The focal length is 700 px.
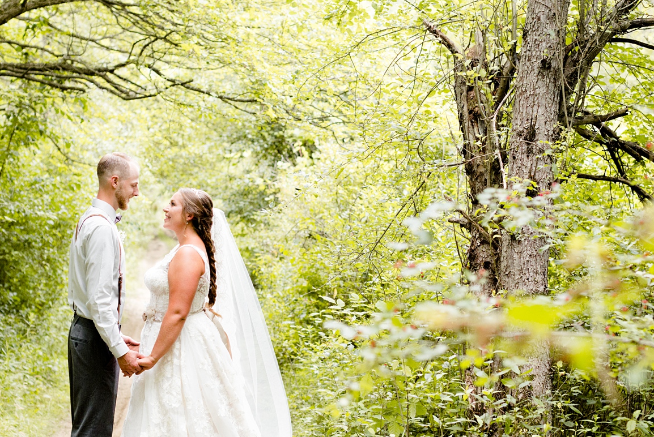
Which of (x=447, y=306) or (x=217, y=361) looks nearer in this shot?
(x=447, y=306)

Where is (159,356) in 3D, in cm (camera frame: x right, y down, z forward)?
(-112, 93, 476)

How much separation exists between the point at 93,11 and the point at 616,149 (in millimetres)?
8184

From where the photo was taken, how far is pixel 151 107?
1203 centimetres

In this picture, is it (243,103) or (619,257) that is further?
(243,103)

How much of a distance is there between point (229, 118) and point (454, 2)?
5.52 m

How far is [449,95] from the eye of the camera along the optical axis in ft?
19.5

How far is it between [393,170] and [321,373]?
2.25m

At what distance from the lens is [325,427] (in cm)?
617

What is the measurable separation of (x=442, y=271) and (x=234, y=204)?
12.1 m

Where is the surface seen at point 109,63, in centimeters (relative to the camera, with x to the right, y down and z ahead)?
(-332, -237, 1104)

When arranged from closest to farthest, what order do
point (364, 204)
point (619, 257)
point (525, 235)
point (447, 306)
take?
point (447, 306)
point (619, 257)
point (525, 235)
point (364, 204)

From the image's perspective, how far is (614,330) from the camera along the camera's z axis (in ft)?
8.96

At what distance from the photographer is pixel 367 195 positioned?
30.1 feet

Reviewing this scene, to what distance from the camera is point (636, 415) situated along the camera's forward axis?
3.83 meters

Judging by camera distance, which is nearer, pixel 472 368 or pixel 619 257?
pixel 619 257

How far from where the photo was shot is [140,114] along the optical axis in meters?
12.7

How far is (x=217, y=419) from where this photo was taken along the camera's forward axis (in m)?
4.75

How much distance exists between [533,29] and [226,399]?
3.22 metres

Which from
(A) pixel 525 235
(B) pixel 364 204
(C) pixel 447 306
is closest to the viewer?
(C) pixel 447 306

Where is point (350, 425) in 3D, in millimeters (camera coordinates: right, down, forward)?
(175, 1518, 5104)

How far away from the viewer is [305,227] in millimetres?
11033

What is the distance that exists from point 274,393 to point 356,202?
447 centimetres
